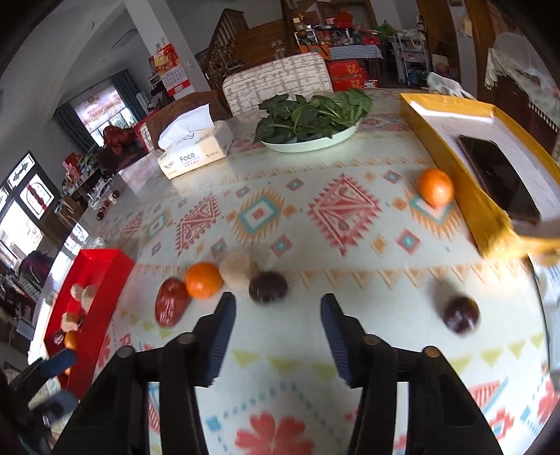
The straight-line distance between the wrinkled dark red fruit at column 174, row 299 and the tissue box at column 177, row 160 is 302 millimeters.
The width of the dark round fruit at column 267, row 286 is 29 millimeters.
